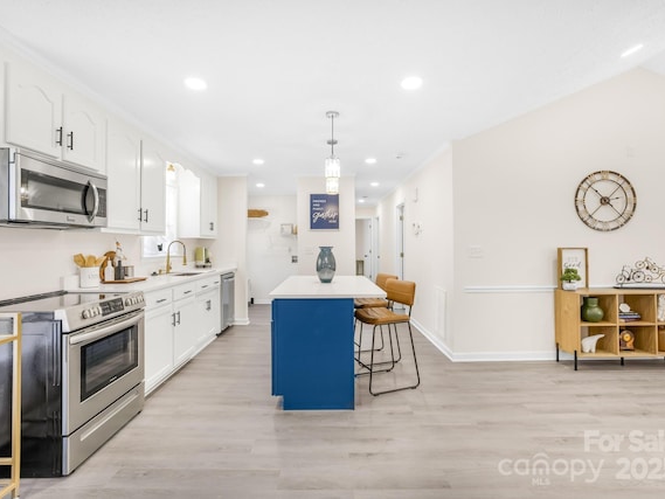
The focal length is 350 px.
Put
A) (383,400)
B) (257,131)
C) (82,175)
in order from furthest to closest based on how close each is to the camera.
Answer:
(257,131)
(383,400)
(82,175)

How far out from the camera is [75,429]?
1935 millimetres

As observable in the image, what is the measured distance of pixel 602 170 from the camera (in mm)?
3869

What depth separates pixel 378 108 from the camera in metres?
3.11

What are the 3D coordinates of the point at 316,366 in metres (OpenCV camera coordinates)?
(-0.13, 0.89, 2.69)

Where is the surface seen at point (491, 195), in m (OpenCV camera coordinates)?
(1.73, -0.58, 3.86)

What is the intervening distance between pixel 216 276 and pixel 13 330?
302cm

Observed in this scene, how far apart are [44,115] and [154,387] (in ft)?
7.22

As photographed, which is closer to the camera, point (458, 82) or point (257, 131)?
point (458, 82)

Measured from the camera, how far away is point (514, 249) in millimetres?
3858

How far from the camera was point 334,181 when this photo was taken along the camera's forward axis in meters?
3.08

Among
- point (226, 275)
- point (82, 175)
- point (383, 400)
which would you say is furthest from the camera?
point (226, 275)

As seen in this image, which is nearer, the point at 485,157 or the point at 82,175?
the point at 82,175

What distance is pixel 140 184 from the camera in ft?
11.0

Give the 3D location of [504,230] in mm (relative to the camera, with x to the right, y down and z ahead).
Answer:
(1862, -203, 3860)

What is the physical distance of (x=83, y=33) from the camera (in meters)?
1.98

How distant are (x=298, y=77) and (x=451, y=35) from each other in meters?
1.06

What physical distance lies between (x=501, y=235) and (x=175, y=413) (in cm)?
352

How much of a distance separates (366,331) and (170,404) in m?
3.02

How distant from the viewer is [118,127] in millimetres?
3012

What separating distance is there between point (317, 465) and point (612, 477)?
1.60 meters

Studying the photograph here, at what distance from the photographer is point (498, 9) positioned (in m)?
1.87

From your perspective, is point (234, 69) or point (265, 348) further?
point (265, 348)
